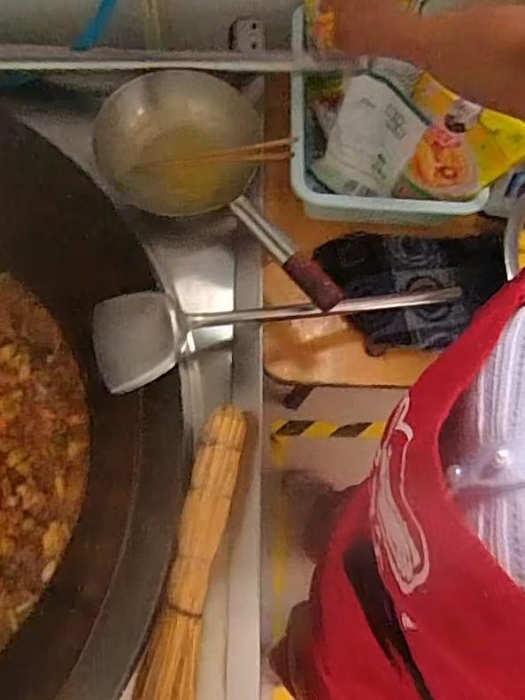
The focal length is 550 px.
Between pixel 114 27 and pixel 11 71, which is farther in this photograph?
pixel 114 27

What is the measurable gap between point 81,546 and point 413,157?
715mm

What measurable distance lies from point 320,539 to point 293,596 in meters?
0.141

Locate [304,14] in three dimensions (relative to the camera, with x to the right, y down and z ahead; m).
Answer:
(0.070, -0.551, 0.880)

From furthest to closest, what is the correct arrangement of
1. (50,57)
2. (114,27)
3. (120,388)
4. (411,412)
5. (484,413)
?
(114,27) > (50,57) > (120,388) > (411,412) > (484,413)

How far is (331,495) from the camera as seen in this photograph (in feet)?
4.761

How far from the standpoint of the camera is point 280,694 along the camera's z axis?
129.9 cm

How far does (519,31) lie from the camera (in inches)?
17.74

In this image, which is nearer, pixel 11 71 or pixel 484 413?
pixel 484 413

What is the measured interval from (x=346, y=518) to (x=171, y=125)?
591mm

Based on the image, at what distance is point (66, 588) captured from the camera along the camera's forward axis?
76.1 centimetres

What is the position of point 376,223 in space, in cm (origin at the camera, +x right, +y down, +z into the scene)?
(18.0, -20.0, 86.6)

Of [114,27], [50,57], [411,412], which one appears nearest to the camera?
[411,412]

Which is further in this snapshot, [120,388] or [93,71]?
[93,71]

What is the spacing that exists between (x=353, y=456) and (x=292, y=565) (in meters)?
0.338

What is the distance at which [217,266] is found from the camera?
85.6 cm

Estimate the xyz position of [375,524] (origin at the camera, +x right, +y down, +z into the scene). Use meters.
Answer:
(0.079, 0.121, 0.397)

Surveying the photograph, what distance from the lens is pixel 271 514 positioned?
140.5 centimetres

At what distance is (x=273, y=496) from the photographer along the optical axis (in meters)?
1.448

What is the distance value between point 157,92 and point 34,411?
510 mm

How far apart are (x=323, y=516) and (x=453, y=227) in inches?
32.61

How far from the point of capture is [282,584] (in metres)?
1.323

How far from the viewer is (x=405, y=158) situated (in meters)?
0.769
